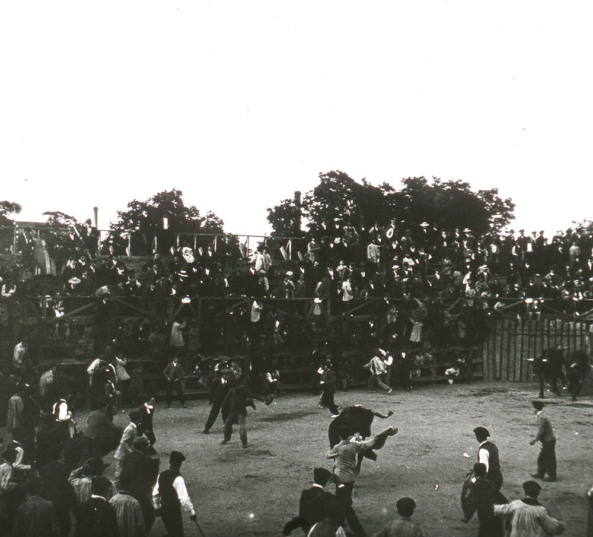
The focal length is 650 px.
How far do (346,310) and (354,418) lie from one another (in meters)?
14.9

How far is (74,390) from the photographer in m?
20.0

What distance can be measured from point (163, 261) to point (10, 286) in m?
7.06

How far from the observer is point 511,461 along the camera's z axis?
1445cm

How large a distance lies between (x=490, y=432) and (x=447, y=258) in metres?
15.8

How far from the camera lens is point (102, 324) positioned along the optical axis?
21562 mm

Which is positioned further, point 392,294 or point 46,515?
point 392,294

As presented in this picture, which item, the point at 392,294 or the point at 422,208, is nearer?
the point at 392,294

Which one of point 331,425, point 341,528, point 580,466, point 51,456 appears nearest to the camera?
point 341,528

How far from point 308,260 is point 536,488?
66.0 feet

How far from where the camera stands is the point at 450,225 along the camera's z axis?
48.7 m

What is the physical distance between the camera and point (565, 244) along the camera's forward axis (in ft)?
103

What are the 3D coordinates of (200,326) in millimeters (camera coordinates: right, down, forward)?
(-3462, 2067, 23234)

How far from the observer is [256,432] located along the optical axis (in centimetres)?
1727

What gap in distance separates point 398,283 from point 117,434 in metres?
16.9

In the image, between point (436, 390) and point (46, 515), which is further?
point (436, 390)

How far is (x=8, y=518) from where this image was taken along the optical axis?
8.12 meters

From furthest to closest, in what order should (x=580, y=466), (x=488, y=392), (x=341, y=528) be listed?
(x=488, y=392) > (x=580, y=466) > (x=341, y=528)

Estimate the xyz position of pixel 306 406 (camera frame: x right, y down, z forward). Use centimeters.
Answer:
(34, 455, 2141)

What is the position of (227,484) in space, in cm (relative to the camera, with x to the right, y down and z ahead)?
(-134, 420, 1258)

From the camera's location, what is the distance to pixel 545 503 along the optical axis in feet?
37.9

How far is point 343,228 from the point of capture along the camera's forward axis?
96.8 feet

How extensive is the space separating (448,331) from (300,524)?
21.5 metres
